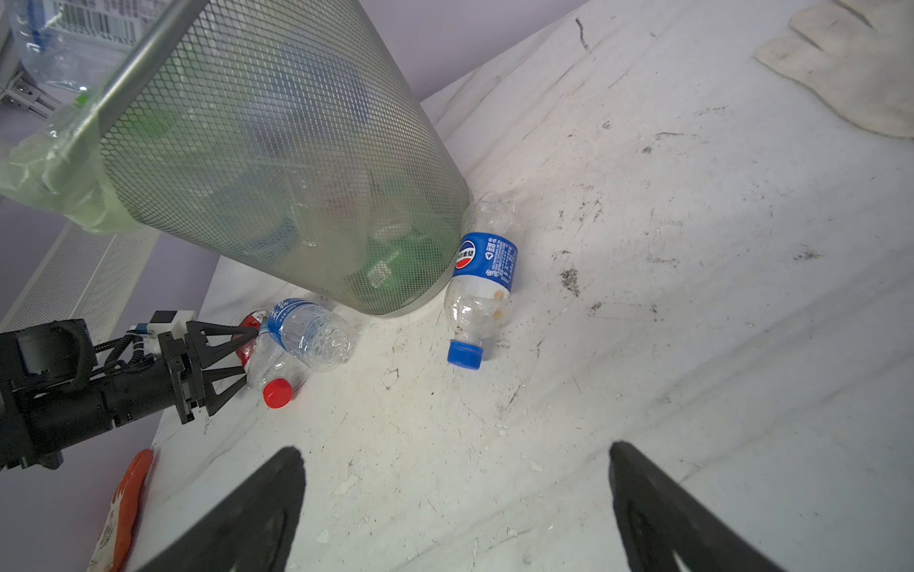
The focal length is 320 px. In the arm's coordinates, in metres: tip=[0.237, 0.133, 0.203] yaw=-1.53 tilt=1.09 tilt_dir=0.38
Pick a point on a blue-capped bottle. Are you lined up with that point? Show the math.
Blue-capped bottle: at (481, 282)
Spot straight below the gripper: (588, 467)
Error right in the picture ≈ -0.051 m
Error up in the picture ≈ 0.133 m
Picture right, in the arm's axes = (cos(yaw), sin(yaw)) = (cos(-1.53), sin(-1.53)) = (0.041, -0.999)
Picture up, in the arm's axes = (-sin(yaw), cos(yaw)) = (0.999, 0.041)
Move = error right × picture right + error up × picture up = -0.051 × (0.041, -0.999) + 0.133 × (0.999, 0.041) = (0.131, 0.056) m
New position = tip + move = (0.237, 0.133) + (0.131, 0.056) = (0.368, 0.189) m
Distance to move = √(0.131² + 0.056²) = 0.142 m
Lined up (within 0.02 m)? 0.142 ≥ 0.02, so no
